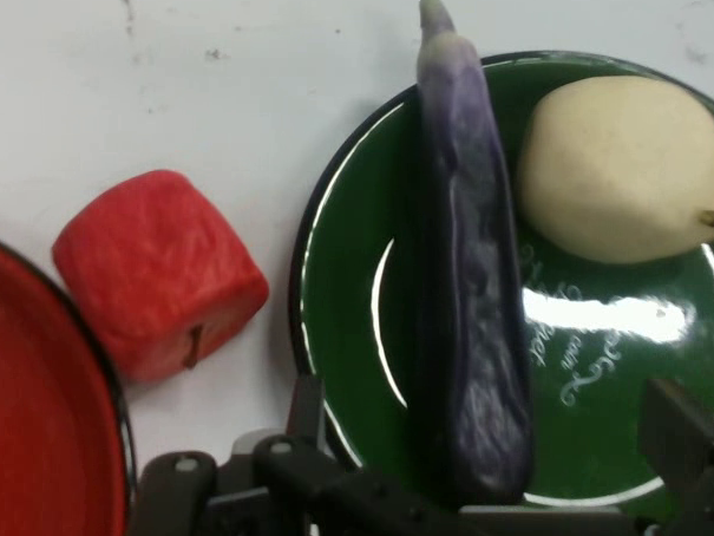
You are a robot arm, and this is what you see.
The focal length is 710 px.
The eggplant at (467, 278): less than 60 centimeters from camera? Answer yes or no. Yes
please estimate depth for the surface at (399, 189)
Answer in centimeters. 30.7 centimeters
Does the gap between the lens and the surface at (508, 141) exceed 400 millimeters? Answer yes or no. No
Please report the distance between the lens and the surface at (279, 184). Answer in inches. 12.6 inches
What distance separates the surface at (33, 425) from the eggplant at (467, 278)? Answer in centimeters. 17.2 centimeters
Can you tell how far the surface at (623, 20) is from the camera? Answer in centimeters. 36.2 centimeters
